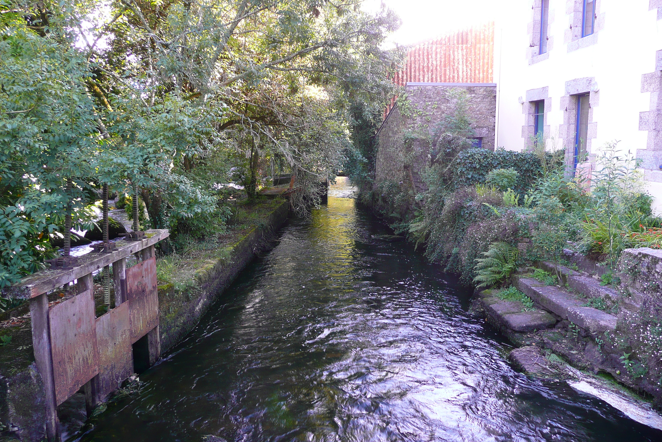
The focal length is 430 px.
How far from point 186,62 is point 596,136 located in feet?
25.9

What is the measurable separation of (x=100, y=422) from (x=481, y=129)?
12784 mm

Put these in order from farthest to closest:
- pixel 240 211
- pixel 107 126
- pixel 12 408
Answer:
pixel 240 211 → pixel 107 126 → pixel 12 408

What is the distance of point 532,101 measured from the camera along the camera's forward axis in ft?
36.7

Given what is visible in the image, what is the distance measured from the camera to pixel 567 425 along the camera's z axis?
447 centimetres

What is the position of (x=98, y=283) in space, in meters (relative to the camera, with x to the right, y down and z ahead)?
(-3.84, 1.03, 7.05)

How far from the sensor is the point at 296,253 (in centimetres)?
1220

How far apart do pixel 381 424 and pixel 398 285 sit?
482 centimetres

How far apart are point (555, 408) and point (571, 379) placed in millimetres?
654

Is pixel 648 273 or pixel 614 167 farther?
pixel 614 167

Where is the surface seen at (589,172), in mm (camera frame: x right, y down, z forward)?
(4765, -897, 7855)

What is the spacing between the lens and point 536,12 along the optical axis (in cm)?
1069

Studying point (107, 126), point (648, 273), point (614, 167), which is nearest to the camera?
point (648, 273)

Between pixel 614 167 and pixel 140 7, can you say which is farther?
pixel 140 7

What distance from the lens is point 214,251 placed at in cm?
912

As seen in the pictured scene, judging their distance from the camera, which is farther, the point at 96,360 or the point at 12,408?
the point at 96,360

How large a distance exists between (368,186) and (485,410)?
16811 mm

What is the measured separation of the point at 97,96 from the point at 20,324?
433cm

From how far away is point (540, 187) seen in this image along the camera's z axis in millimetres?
7961

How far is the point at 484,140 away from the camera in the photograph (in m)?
13.7

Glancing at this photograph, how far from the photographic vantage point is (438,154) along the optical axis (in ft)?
40.0

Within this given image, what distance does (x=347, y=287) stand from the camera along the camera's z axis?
29.9 ft

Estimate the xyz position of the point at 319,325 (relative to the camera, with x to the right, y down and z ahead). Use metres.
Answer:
(-0.19, 1.75, 7.12)
